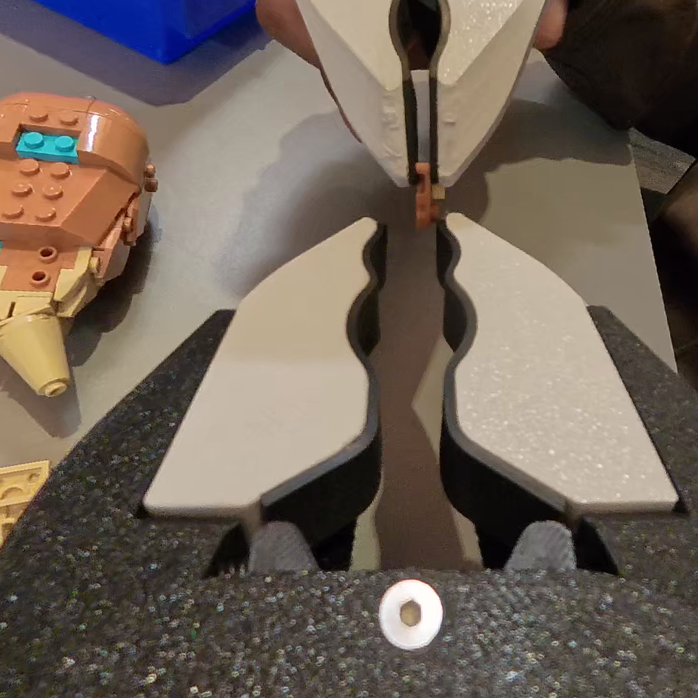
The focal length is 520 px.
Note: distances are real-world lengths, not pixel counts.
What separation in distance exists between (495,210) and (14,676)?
246 mm

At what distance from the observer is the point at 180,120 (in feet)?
0.80

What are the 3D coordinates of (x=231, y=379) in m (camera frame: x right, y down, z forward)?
(-0.017, 0.004, 0.085)

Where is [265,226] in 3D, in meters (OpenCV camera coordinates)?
(-0.035, -0.054, 0.223)

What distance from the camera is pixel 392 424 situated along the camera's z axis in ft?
0.63

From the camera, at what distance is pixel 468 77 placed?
101mm

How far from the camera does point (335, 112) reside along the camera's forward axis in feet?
0.88

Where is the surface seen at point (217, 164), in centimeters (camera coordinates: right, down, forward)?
(-5.9, -8.6, 23.5)

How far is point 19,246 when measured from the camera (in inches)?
6.43

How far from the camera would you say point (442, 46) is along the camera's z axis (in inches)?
4.03

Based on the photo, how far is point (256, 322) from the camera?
0.312 feet

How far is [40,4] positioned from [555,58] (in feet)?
0.93

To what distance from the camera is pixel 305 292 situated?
3.97 inches

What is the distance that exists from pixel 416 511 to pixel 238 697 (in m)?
0.14

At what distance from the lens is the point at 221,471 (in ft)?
0.24
